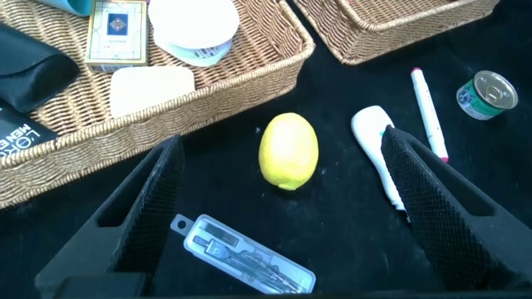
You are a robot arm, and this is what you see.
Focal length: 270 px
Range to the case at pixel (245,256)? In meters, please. 0.250 meters or so.
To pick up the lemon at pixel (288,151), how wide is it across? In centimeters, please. Around 6.0 centimeters, I'd say.
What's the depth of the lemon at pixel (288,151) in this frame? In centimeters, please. Around 25.6 centimeters.
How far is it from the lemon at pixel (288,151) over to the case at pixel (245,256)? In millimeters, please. 106 millimeters or so.
